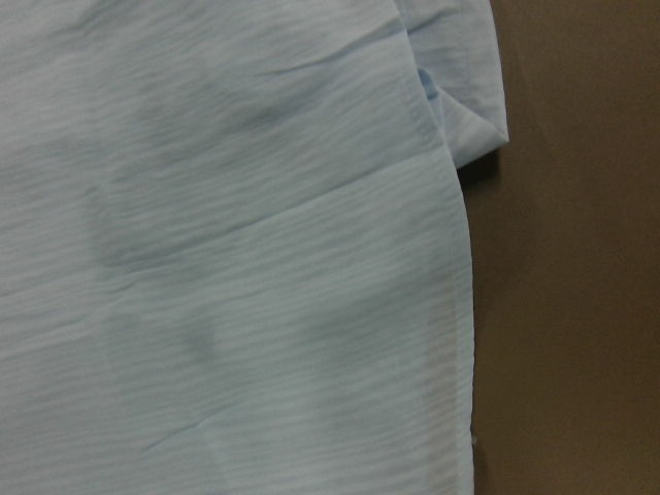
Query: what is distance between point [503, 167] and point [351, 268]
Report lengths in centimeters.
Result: 7.8
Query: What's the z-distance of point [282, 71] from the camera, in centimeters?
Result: 22.1
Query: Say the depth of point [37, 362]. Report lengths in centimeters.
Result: 23.0
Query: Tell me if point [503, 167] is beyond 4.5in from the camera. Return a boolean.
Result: True
